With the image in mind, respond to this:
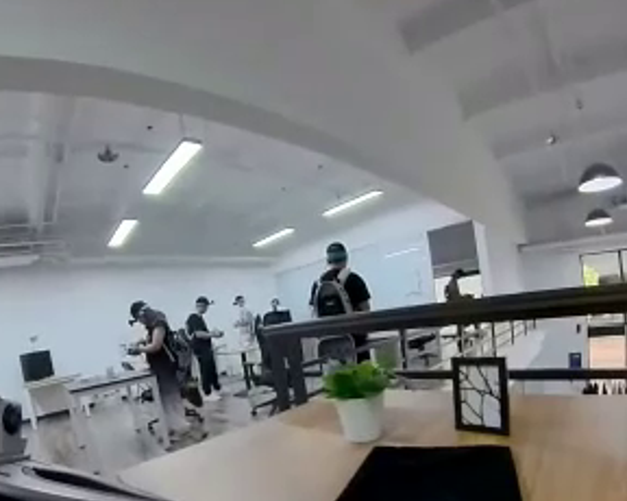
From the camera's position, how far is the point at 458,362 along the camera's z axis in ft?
1.884

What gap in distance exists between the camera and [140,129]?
360.8 centimetres

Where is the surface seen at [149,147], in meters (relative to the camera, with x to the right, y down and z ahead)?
(-1.967, -1.330, 3.917)

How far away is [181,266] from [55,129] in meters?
3.309

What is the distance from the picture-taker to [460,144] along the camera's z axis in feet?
12.887

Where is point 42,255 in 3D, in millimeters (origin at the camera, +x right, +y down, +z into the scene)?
(-4473, -177, 4730)

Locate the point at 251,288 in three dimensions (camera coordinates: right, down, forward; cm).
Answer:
(-109.1, 64.1, 574.6)

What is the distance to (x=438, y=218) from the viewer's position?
5.318m

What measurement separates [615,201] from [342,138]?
5.286 metres

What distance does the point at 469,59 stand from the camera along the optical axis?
3.364m

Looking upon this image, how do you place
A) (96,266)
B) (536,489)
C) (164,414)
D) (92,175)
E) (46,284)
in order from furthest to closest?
(96,266) > (46,284) > (92,175) > (164,414) > (536,489)

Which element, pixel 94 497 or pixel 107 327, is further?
pixel 107 327

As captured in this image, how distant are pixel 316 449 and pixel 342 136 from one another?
211.0 centimetres

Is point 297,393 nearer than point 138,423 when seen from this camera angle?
Yes

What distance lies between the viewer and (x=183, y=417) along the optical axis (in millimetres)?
2849

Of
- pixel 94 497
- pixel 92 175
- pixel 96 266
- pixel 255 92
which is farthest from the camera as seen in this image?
pixel 96 266

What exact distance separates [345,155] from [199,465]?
2305mm

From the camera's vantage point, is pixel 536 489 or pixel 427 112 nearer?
pixel 536 489

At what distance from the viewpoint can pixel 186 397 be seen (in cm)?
303.4

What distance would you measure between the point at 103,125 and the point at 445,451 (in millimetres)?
4175

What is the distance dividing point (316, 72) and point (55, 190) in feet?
13.027

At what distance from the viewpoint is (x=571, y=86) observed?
3.230m

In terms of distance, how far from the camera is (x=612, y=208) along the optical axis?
15.107ft
